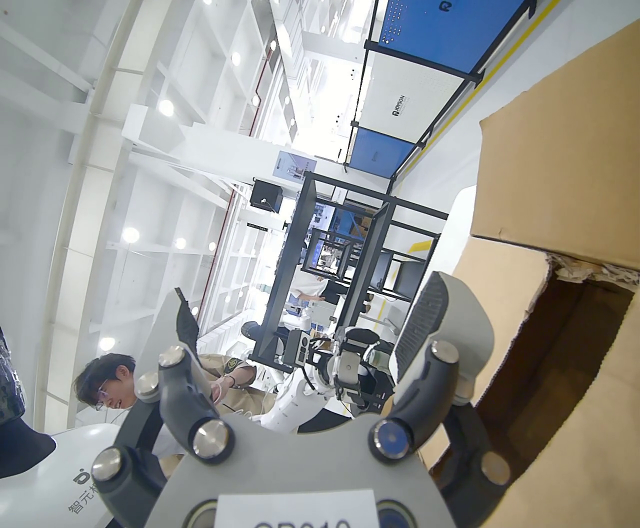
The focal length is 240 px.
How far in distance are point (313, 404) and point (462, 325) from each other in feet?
1.848

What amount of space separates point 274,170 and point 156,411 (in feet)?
14.084

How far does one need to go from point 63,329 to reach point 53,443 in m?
4.381

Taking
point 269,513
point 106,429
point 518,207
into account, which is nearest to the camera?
point 269,513

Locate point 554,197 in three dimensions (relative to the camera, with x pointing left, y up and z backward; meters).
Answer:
(-0.161, 0.045, -0.151)

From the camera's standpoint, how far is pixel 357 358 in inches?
16.76

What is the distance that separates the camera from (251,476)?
6.1 cm

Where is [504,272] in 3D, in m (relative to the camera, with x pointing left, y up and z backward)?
(-0.163, -0.006, -0.202)

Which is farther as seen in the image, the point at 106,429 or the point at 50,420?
the point at 50,420

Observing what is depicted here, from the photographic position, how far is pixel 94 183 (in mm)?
3302

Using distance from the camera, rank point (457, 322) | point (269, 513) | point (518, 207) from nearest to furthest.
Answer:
point (269, 513), point (457, 322), point (518, 207)

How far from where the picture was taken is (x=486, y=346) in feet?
0.268

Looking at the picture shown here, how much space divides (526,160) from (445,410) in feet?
0.680

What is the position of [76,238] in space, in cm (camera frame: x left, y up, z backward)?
(340.4, 39.4, -336.7)

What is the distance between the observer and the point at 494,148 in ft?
0.718

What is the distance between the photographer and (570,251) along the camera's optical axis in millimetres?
140

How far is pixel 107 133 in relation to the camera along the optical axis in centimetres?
321.9

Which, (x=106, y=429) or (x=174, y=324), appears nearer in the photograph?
(x=174, y=324)

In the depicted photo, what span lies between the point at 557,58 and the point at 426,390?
2.043 m

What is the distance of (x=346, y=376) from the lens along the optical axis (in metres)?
0.413

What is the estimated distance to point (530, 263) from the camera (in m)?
0.173

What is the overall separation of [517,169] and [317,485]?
24.8cm

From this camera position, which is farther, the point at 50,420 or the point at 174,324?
the point at 50,420
